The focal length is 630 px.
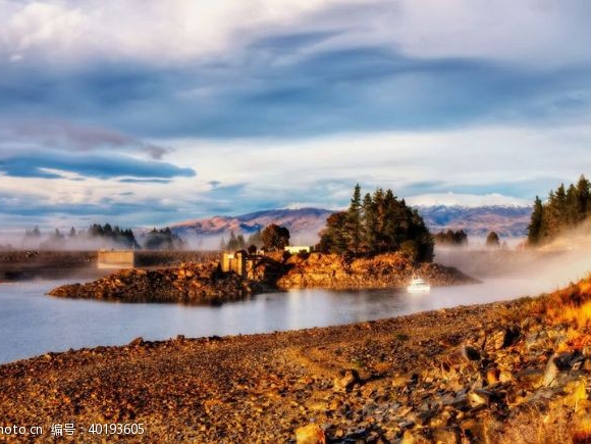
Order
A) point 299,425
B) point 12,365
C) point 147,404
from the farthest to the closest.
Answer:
1. point 12,365
2. point 147,404
3. point 299,425

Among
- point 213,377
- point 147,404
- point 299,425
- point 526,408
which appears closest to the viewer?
point 526,408

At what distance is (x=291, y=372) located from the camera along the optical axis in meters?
25.0

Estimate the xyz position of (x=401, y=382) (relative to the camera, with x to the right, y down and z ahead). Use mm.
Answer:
(3452, 5189, 20289)

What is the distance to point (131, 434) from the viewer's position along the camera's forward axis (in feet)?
58.9

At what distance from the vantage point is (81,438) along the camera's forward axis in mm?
17773

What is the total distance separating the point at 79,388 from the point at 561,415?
17.8 m

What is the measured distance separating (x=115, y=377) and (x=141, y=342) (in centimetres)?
967

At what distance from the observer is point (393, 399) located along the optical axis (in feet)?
60.0

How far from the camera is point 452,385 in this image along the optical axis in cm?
1800

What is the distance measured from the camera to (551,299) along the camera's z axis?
2292cm

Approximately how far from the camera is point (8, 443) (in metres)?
17.7

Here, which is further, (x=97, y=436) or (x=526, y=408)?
(x=97, y=436)

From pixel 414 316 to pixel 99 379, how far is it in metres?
26.7

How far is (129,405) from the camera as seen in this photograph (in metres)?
20.6

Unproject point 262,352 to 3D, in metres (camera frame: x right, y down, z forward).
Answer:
(-1.60, 6.31, 30.28)

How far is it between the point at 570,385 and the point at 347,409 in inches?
260

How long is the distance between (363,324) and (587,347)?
80.4 ft

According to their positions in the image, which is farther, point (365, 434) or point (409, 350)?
point (409, 350)

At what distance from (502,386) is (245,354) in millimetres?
16246

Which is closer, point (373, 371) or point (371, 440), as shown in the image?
point (371, 440)

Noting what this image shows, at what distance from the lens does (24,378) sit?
26355 millimetres

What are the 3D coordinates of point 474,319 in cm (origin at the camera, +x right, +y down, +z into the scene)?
(1170, 641, 4092)
